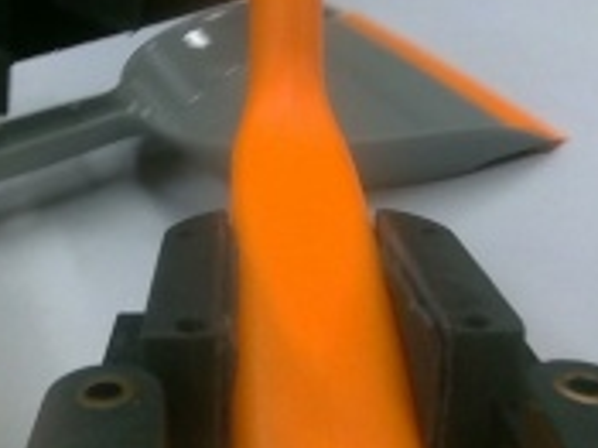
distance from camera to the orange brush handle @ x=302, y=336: 8.6 centimetres
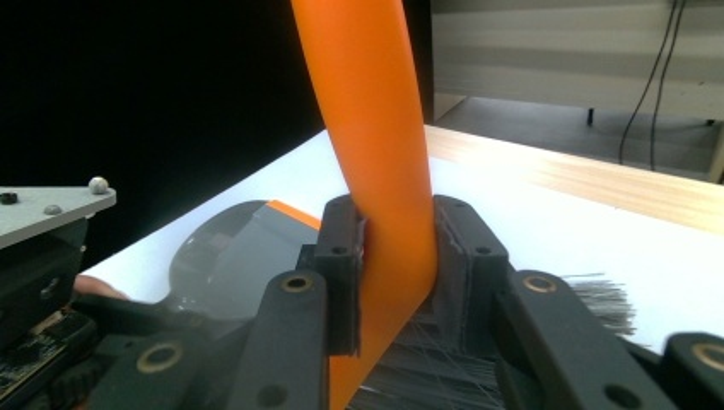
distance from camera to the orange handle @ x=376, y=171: 8.6 centimetres
